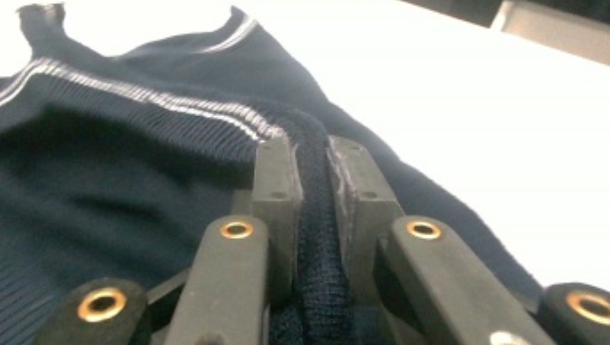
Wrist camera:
> how far between the spot at pixel (481, 70) and the spot at pixel (36, 164)
I need it in millimeters. Tell me briefly.
Somewhere around 361 millimeters.
> Let me know whether the spot at pixel (481, 70) is farther from the camera than 240 millimeters.
yes
> Is the spot at pixel (482, 214) nearer to the camera than the spot at pixel (29, 166), or the other way round? Answer in a sentence.
The spot at pixel (29, 166) is nearer the lens.
> Is the spot at pixel (278, 203) out past 30 millimeters from the camera?
yes
